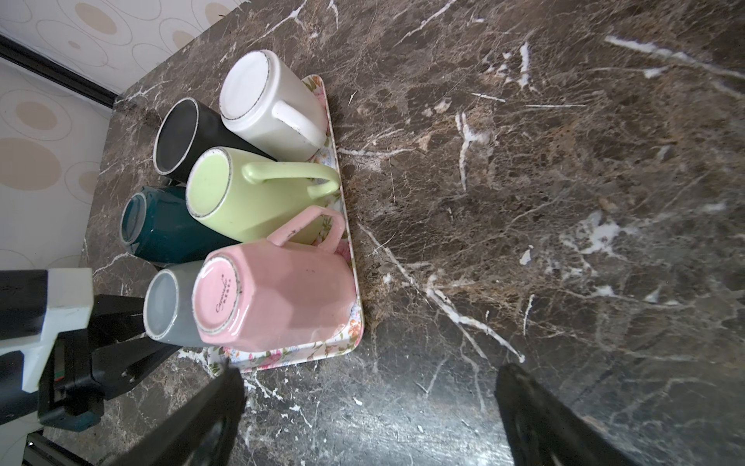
> In the camera view, is neither 'the gripper is right of the pink mug at <275, 295>' nor 'the pink mug at <275, 295> is left of the gripper' false? Format: JSON
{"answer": "yes"}
> Placing a thin print of this photo face down on a lightbox and looking down through the paper, which side would the green mug at <246, 193> appear on: right or left? Format: JSON
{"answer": "right"}
